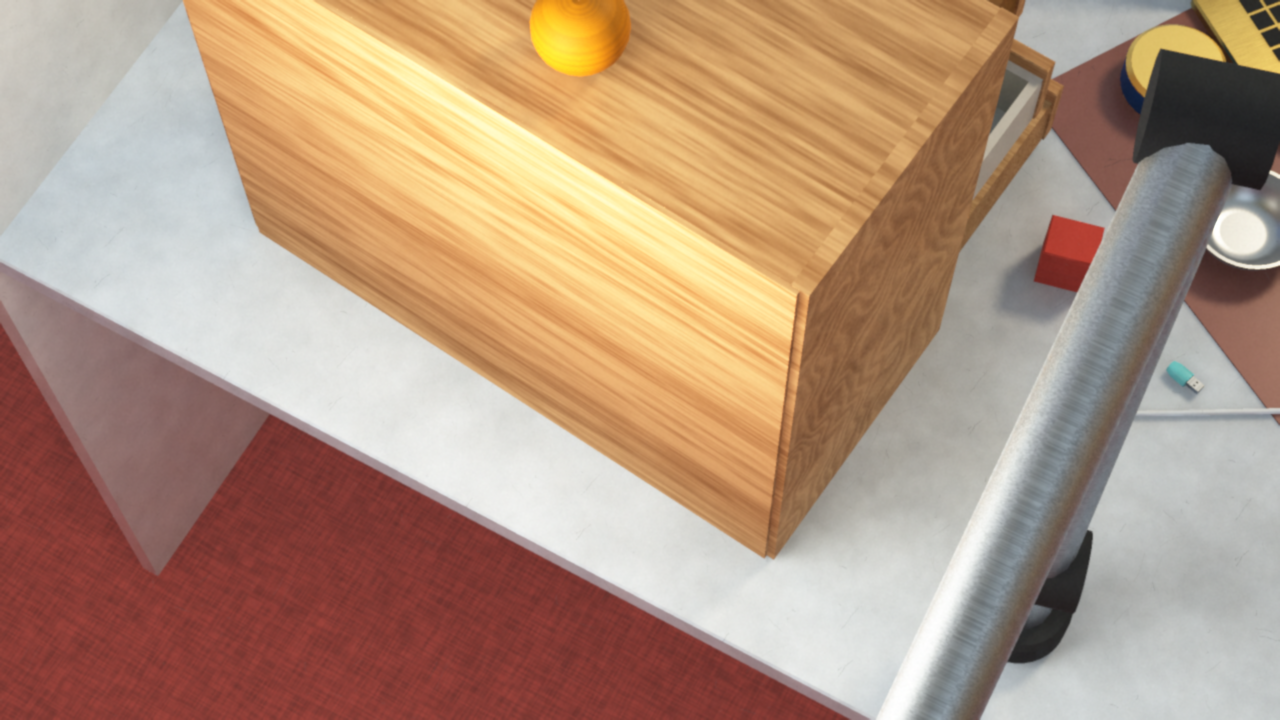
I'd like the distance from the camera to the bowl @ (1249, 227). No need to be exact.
1.9 m
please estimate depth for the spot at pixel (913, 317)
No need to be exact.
1.7 m
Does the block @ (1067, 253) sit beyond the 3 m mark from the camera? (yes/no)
no
